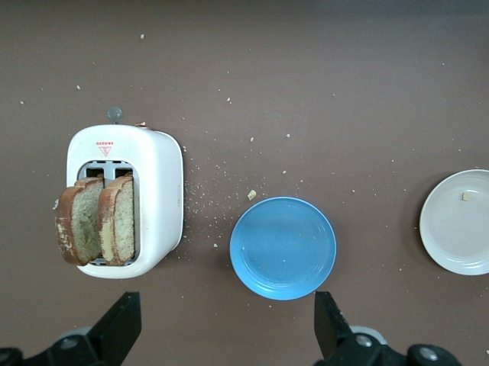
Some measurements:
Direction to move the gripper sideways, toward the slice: left.
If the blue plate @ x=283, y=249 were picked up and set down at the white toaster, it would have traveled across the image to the left.
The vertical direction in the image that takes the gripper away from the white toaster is down.
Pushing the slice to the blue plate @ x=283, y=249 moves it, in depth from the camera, farther
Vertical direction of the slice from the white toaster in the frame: down
